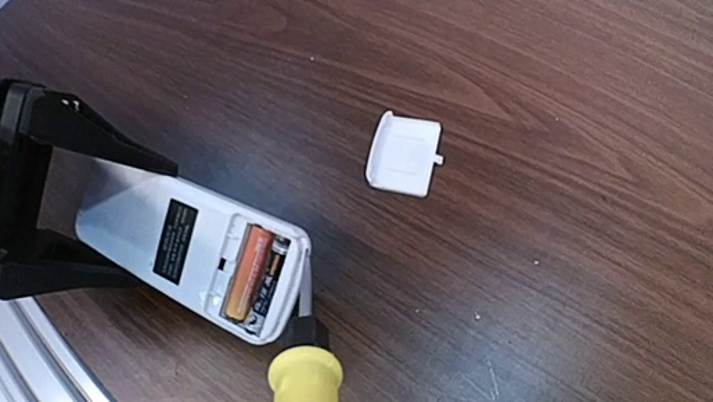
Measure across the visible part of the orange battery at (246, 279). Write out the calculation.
True span ≈ 4.2 cm
Opposite edges: (233, 319), (264, 229)
Span in pixels = sqrt((264 - 233)^2 + (319 - 229)^2) = 95 px
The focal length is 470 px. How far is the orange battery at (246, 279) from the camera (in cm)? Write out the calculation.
Depth = focal length * true span / span in pixels = 470 * 4.2 / 95 = 20.8 cm
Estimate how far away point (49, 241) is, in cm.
22.2
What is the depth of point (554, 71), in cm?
27.0
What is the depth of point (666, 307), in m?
0.186
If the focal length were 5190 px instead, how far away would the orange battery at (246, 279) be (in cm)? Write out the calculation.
Depth = focal length * true span / span in pixels = 5190 * 4.2 / 95 = 229.5 cm
